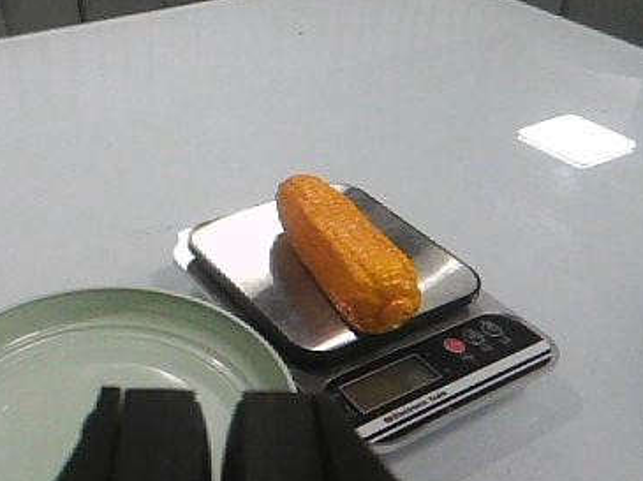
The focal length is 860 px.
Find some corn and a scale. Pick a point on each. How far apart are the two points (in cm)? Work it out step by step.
Corn: at (360, 268), depth ≈ 45.3 cm
Scale: at (465, 347), depth ≈ 48.1 cm
Offset across the image ≈ 7.7 cm
Depth offset = 48.1 - 45.3 = 2.8 cm
Total distance = √(offset across the image² + depth offset²) = √(7.7² + 2.8²) = 8.2 cm
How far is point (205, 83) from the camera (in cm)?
82.2
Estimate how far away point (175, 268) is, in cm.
57.4
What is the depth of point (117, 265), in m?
0.577
